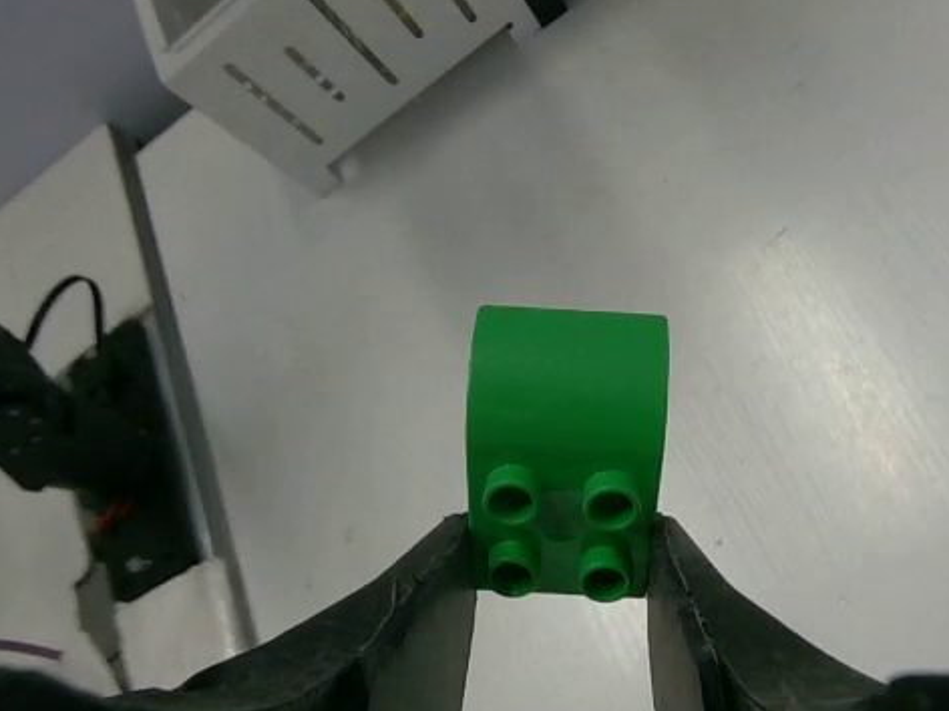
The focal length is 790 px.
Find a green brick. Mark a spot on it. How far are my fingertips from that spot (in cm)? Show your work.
Where the fingertips would meet: pixel (560, 533), depth ≈ 14.9 cm
Green brick: pixel (565, 400), depth ≈ 12.7 cm
Forward = object depth - fingertip depth = 12.7 - 14.9 = -2.2 cm
Right of the fingertips ≈ 0.2 cm
Down from the fingertips ≈ -2.4 cm
Total distance = √(forward² + right² + down²) = √((-2.2)² + 0.2² + (-2.4)²) = 3.3 cm
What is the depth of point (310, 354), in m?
0.52
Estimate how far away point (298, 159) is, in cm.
50.9
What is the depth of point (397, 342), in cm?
49.1
